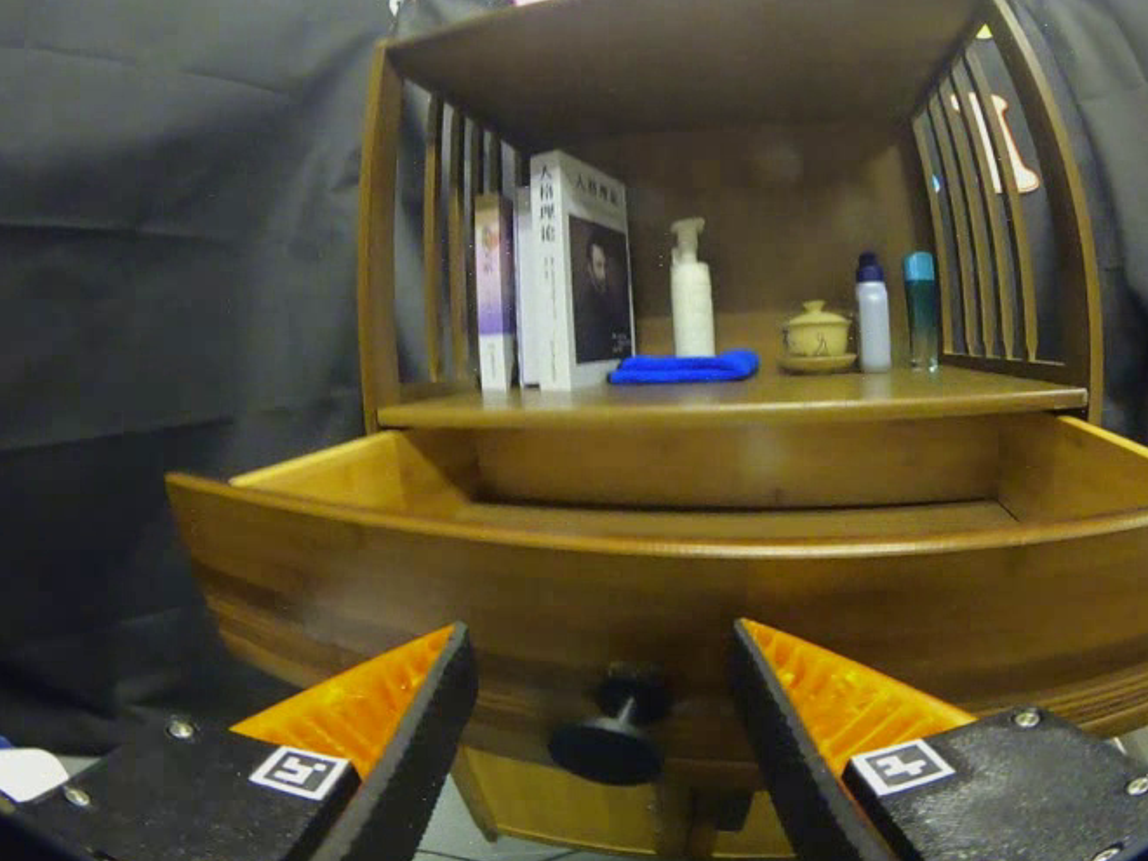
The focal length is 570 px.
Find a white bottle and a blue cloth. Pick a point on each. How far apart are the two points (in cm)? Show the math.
White bottle: pixel (691, 294), depth ≈ 58.0 cm
Blue cloth: pixel (682, 366), depth ≈ 54.2 cm
Offset across the image ≈ 8.9 cm
Depth offset = 58.0 − 54.2 = 3.8 cm
Total distance = √(offset across the image² + depth offset²) = √(8.9² + 3.8²) = 9.7 cm
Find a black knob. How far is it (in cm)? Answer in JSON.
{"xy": [607, 738], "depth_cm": 16.3}
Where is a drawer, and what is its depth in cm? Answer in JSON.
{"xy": [720, 580], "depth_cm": 16.5}
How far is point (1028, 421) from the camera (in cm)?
32.6
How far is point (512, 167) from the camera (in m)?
0.680
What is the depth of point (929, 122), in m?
0.496
